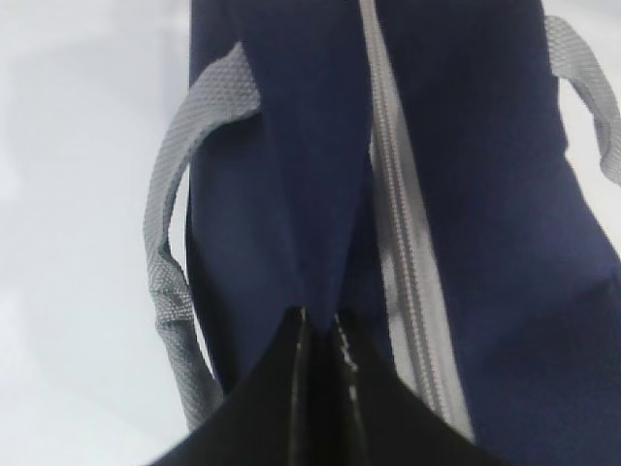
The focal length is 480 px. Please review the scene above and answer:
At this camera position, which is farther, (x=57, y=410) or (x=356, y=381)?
(x=57, y=410)

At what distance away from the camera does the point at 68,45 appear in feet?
1.200

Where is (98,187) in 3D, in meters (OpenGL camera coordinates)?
(-0.156, 0.022, -0.353)

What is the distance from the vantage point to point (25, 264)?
13.66 inches

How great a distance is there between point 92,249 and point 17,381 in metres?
0.104

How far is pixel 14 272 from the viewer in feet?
1.137

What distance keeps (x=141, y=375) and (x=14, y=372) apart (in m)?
0.090

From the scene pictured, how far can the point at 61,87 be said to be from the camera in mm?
362

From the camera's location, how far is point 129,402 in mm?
334

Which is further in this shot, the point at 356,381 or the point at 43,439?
the point at 43,439

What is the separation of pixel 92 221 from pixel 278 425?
32.1 cm

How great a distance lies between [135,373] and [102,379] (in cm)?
2.3

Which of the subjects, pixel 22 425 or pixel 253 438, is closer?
pixel 253 438

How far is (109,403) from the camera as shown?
33.5cm

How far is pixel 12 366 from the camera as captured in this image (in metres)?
0.339

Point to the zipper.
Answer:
(398, 243)

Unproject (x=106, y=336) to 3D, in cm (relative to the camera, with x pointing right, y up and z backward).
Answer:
(-14.4, -8.4, -34.0)

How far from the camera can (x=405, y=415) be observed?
0.073m
